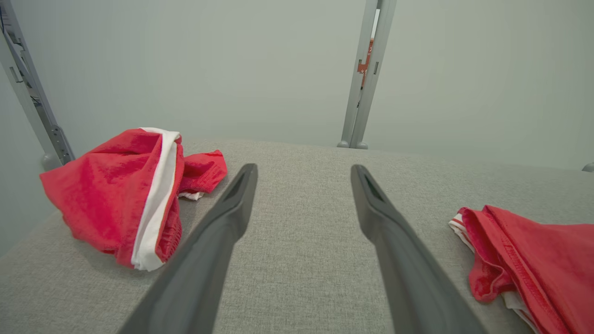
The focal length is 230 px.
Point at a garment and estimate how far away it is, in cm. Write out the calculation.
Location: (114, 189)
Edges: (87, 242), (163, 130)
Size in pixels = √((163 - 87)² + (242 - 130)²) = 135 px
Actual size ≈ 11.4 cm
Distance = focal length × actual size / size in pixels = 230 × 11.4 / 135 = 19.4 cm
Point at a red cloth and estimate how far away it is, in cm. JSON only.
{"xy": [532, 255], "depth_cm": 18.6}
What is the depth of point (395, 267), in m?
0.062
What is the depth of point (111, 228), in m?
0.186
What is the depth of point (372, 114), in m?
0.730
